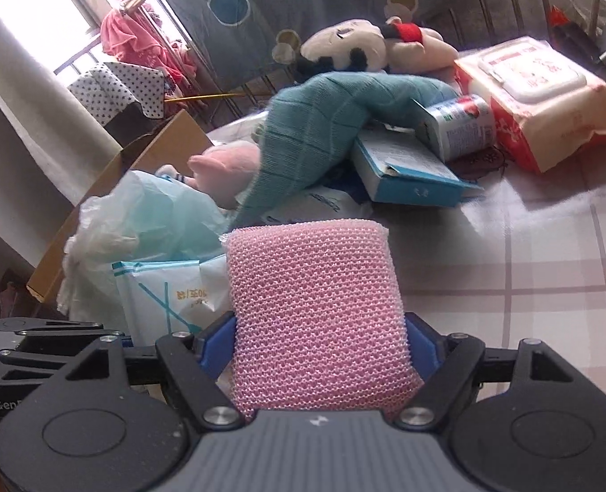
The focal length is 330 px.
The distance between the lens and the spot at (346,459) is 46 millimetres.
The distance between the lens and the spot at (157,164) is 448 millimetres.
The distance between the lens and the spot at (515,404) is 53 millimetres.
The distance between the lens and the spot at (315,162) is 228 millimetres.
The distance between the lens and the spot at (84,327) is 165 millimetres.
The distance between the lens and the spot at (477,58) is 268 millimetres.
